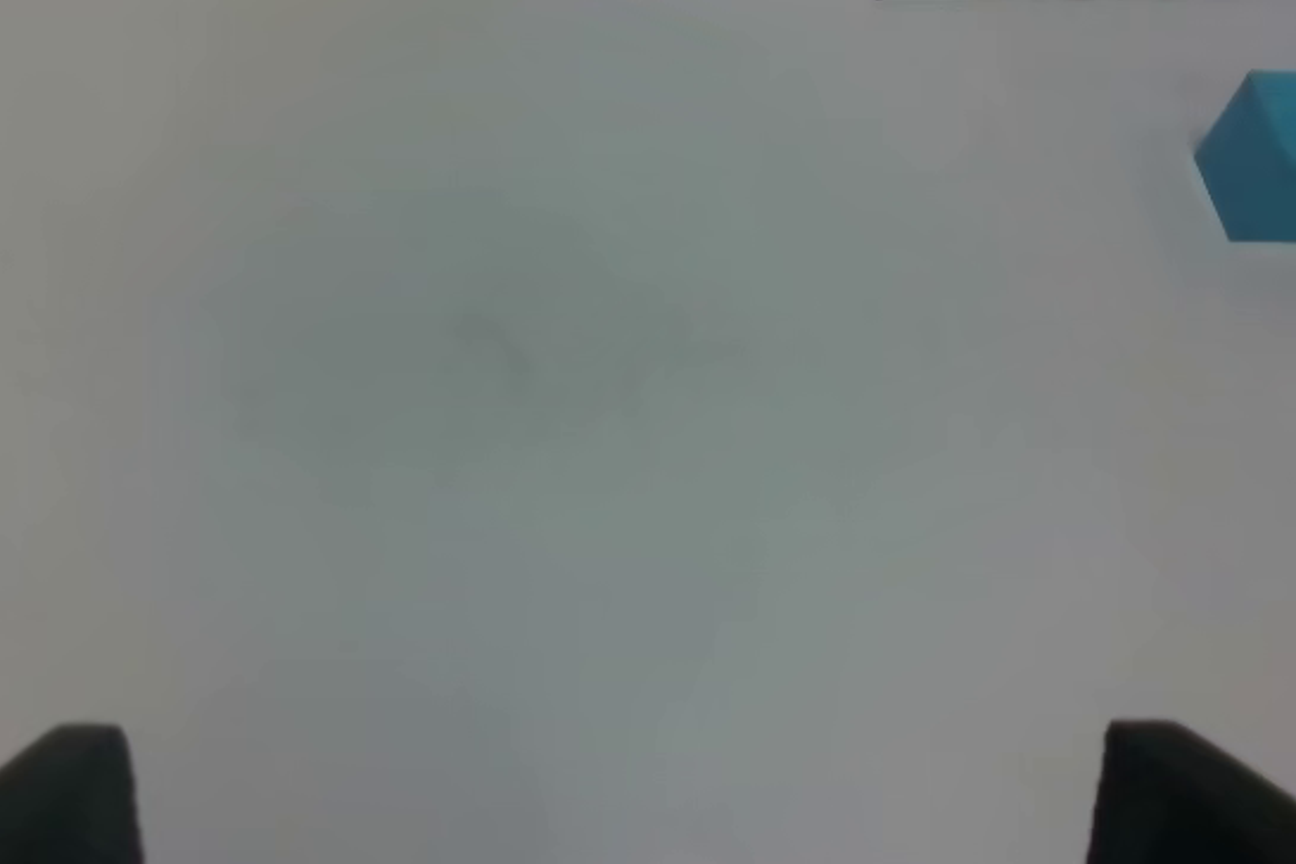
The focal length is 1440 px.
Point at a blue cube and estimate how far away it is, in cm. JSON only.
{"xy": [1268, 160], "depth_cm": 44.7}
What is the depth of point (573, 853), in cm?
33.1
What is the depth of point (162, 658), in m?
0.348
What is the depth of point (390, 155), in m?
0.457
